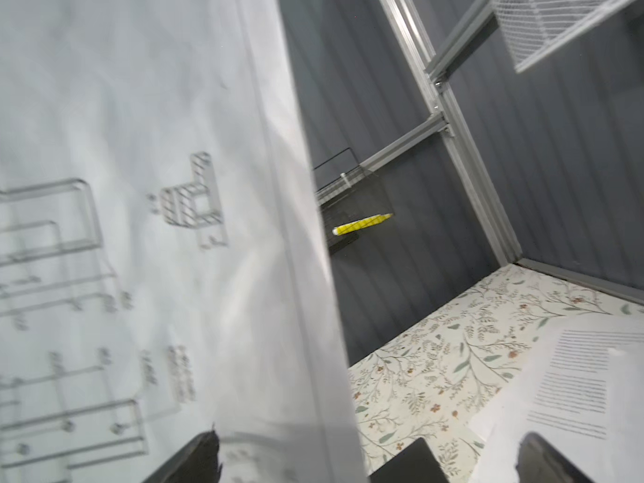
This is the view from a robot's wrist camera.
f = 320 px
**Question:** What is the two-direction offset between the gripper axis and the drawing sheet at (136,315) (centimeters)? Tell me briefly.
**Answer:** Go 7.7 centimeters to the left and 2.7 centimeters up.

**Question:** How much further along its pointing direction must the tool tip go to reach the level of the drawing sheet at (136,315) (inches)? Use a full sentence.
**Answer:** The axial distance from the jaws to the drawing sheet at (136,315) is 1.1 inches.

